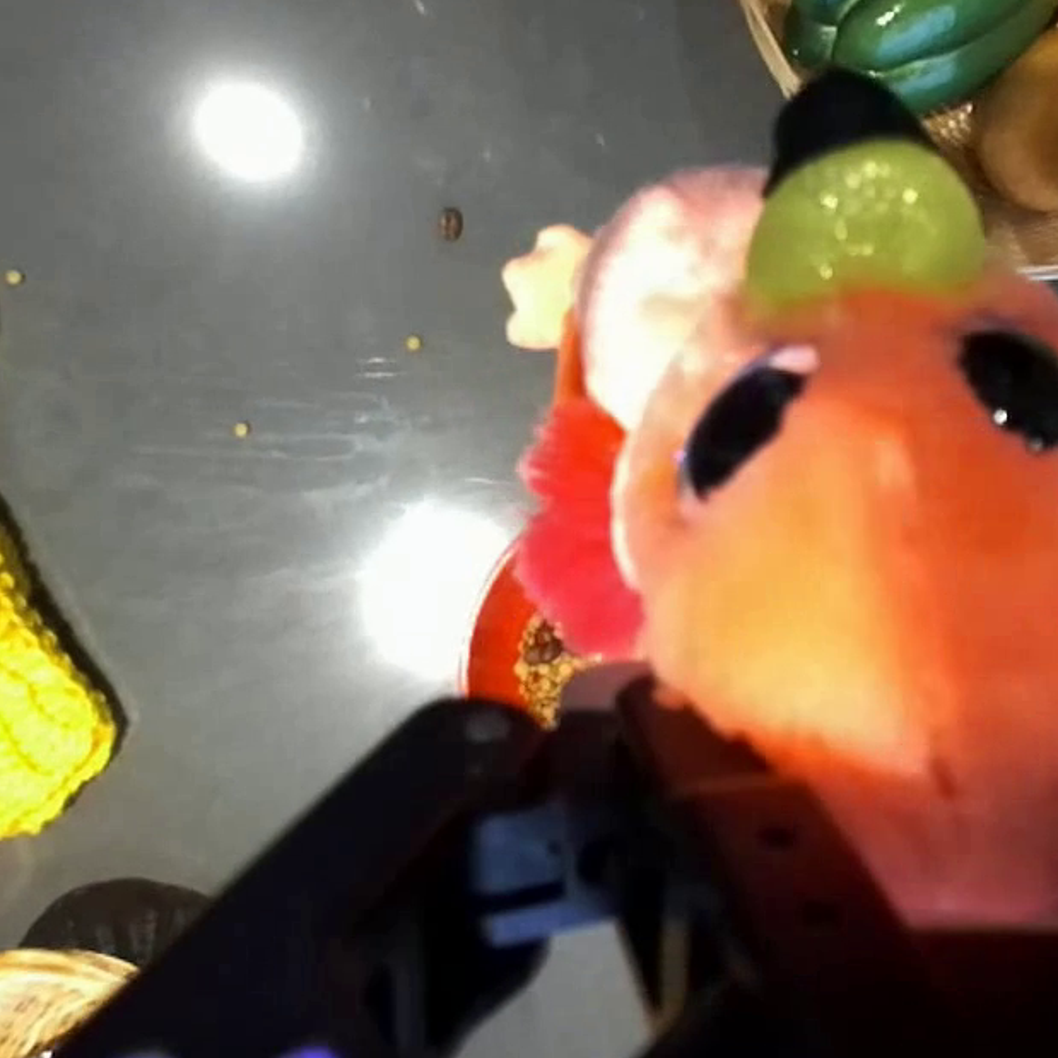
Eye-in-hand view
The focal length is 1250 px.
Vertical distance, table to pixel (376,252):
0 centimetres
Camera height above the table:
51 centimetres
